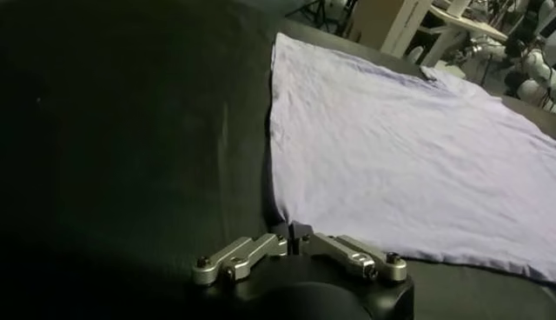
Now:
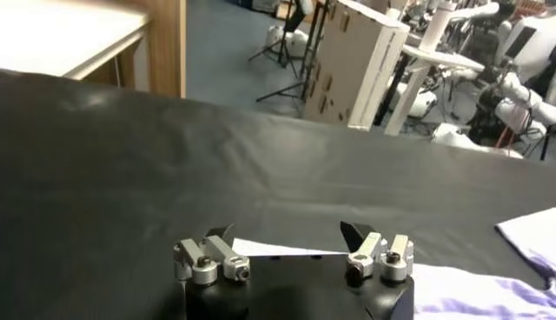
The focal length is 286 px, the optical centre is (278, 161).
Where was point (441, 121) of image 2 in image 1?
hidden
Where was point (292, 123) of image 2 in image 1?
[315, 31]
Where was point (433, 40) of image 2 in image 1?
[461, 6]
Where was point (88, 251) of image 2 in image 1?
[189, 53]
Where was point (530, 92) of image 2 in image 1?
[551, 71]
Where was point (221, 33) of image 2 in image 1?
out of view
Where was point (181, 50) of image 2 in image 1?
out of view
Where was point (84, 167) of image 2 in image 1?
[180, 21]
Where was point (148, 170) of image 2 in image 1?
[218, 31]
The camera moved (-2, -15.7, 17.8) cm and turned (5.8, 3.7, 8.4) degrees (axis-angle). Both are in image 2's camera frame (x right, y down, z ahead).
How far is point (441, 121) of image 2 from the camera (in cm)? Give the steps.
In image 1: hidden, so can't triangulate
Estimated depth ≈ 286.0 cm
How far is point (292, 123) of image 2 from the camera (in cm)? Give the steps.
In image 1: (315, 31)
Lens distortion: small
Without the rotation = (315, 31) rotated by (-5.8, -3.7, -8.4) degrees = (279, 62)
Shift in y = 62 - 123 = -61 px
Pixels from centre = 62 - 161 = -99 px
Depth = (focal length × move down - pixels from centre × move ahead) / shift = (286 × (-15.7) - (-99) × 17.8) / (-61) = (-4490.2 - (-1762.2)) / (-61) = -2728 / (-61) = 44.7 cm
